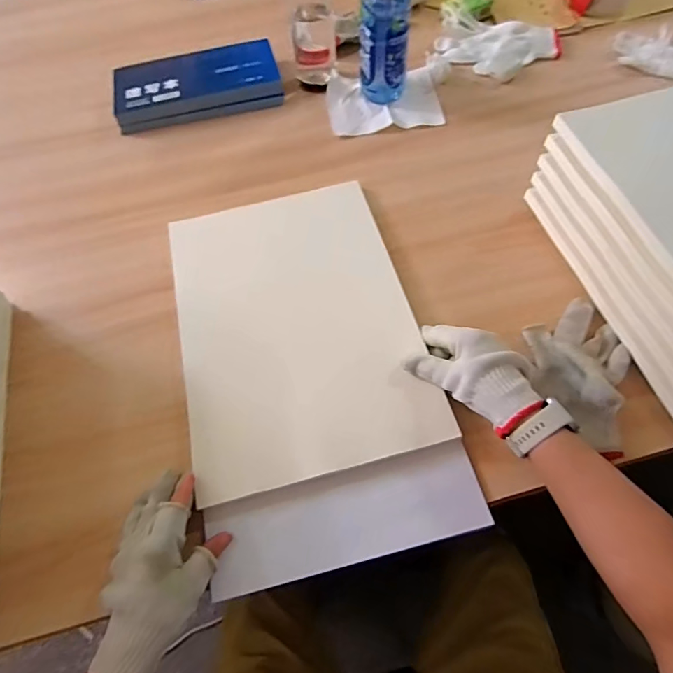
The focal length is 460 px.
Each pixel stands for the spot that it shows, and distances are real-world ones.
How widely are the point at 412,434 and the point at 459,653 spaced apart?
31.3 cm

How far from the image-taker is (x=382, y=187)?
640 millimetres

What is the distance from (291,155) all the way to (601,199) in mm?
419

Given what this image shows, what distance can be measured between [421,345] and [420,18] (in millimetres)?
670

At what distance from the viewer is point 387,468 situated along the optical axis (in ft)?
1.430

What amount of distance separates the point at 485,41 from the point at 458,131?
0.215 metres

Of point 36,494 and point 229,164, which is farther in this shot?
point 229,164

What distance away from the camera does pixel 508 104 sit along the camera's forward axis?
69.2cm

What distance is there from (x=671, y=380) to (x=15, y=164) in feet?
2.972

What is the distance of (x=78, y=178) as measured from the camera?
67.0 cm

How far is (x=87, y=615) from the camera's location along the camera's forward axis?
404 millimetres

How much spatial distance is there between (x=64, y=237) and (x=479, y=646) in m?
0.734

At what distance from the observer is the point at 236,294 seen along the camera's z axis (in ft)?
1.802

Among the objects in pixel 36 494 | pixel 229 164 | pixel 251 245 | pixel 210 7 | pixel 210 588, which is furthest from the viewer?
pixel 210 7

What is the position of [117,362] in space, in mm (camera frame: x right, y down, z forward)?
(-248, 30, 516)

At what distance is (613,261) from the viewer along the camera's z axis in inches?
18.38

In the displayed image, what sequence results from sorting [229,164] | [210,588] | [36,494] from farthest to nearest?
[229,164] > [36,494] > [210,588]

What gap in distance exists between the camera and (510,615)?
57.3cm

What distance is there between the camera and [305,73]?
0.746 m

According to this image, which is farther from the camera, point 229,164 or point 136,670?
point 229,164

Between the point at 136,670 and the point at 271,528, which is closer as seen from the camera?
the point at 136,670

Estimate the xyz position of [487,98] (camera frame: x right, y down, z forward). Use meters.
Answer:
(0.235, -0.368, 0.705)

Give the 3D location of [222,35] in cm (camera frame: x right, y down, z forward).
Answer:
(-22.2, -58.3, 88.2)
